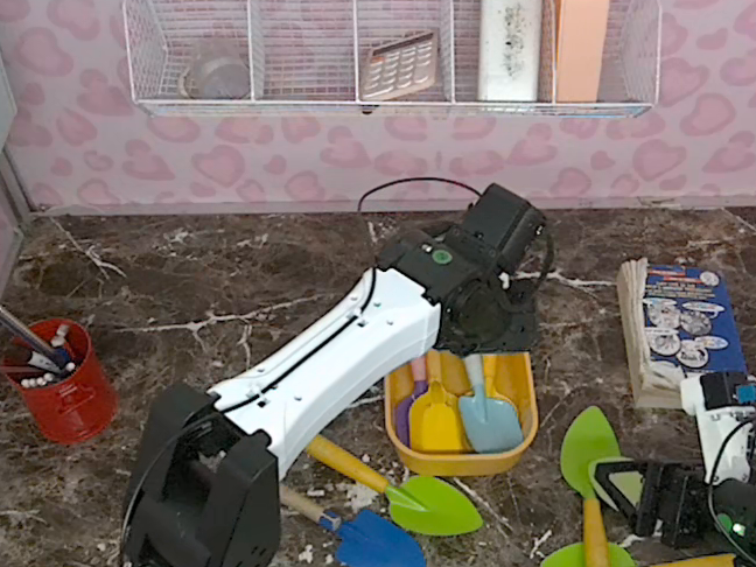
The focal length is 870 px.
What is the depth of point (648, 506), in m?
0.712
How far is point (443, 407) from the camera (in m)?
0.992
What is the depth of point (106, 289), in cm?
115.0
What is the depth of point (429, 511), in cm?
94.5
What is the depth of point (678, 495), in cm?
70.2
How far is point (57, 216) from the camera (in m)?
1.247
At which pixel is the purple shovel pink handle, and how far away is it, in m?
(404, 411), 1.006 m
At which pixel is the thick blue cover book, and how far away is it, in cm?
(680, 323), 107.2 cm
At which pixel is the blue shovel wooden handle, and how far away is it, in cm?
(373, 544), 91.8 cm
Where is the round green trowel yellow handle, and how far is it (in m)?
(568, 566), 0.894 m
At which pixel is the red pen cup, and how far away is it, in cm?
(51, 362), 97.0 cm
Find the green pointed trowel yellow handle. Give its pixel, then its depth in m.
(420, 503), 0.946 m
